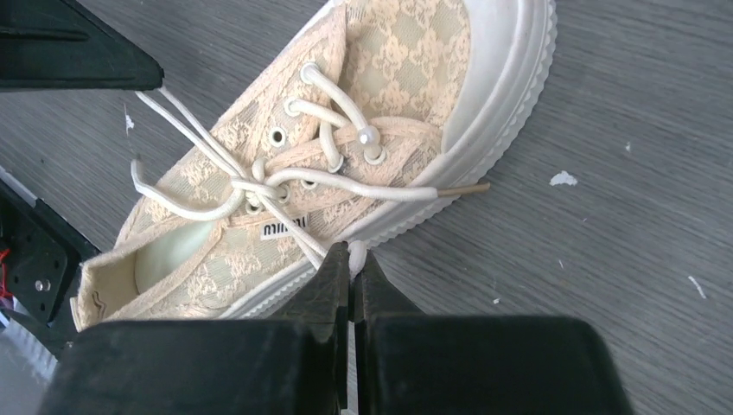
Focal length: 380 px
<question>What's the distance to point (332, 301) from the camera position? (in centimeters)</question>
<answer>roughly 9.1 cm</answer>
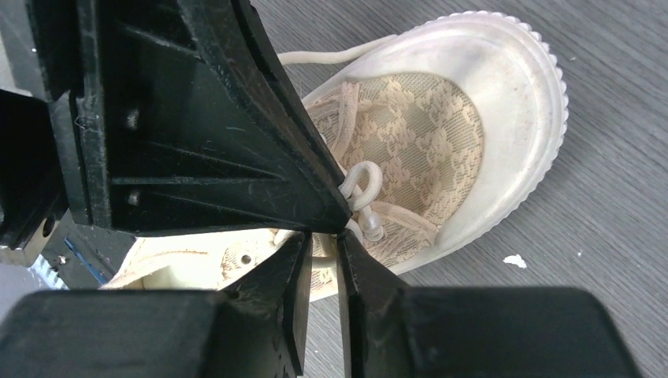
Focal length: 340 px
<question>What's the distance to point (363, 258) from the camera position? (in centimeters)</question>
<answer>roughly 10.4 cm</answer>
